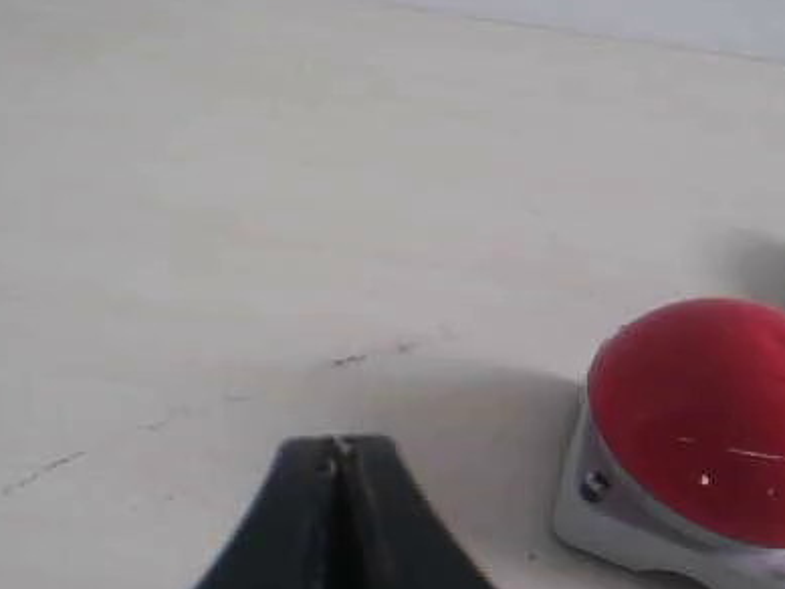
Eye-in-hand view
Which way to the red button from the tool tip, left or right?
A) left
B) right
B
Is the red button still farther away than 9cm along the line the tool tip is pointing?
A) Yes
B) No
A
